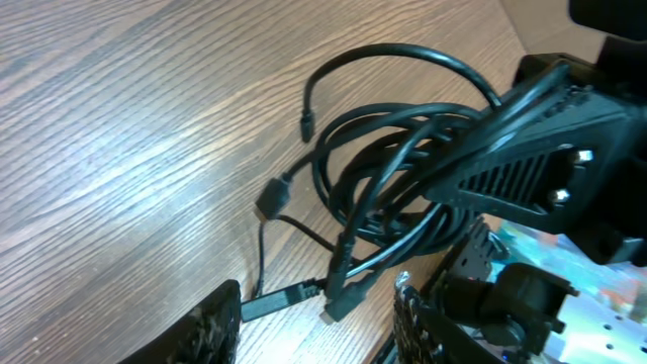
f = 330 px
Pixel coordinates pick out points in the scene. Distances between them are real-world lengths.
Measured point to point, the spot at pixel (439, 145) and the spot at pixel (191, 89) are 30.6 cm apart.
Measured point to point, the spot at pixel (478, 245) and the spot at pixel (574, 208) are 40.0 cm apart.
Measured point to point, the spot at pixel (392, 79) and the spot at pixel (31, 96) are 43.2 cm apart.
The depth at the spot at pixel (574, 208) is 14.8 cm.
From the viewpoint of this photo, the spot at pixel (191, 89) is 35.7 cm away.
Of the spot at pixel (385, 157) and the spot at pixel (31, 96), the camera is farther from the spot at pixel (31, 96).
